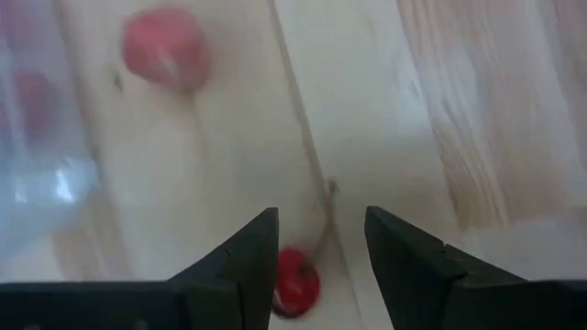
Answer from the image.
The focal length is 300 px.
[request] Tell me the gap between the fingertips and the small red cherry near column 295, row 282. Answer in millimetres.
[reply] 25
